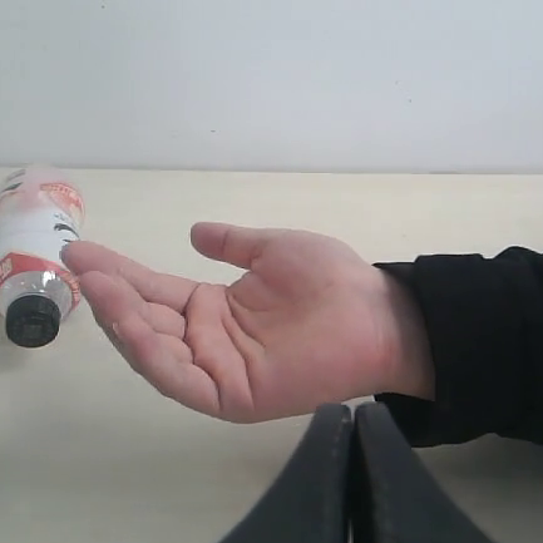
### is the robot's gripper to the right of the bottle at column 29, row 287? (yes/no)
yes

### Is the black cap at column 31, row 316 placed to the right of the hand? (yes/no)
no

